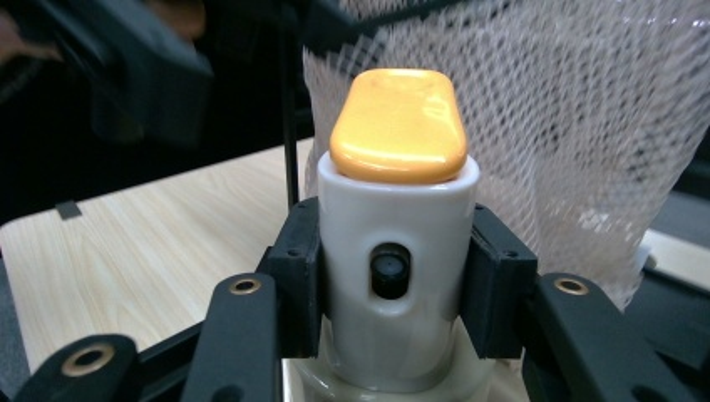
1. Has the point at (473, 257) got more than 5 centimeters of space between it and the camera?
Yes.
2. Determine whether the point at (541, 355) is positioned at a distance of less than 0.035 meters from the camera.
No.
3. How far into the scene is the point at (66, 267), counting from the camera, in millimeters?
Approx. 372 millimeters.
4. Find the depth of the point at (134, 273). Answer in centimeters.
Approx. 36.7 centimeters.
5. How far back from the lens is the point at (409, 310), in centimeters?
Approx. 7.4 centimeters.
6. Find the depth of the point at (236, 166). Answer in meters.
Approx. 0.588 meters.
